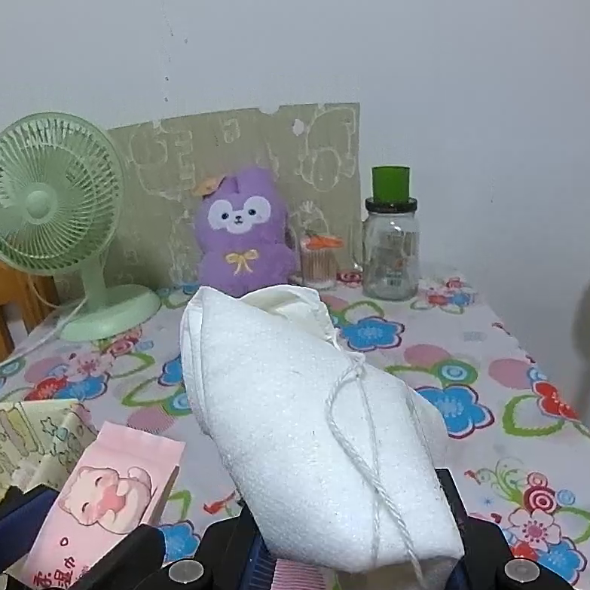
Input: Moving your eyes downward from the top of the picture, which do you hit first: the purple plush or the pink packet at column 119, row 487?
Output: the purple plush
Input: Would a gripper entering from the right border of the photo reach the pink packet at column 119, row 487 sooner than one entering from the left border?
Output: no
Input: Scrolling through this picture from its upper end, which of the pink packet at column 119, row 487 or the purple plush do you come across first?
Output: the purple plush
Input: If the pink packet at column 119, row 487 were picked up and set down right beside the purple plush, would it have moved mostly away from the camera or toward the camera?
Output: away from the camera
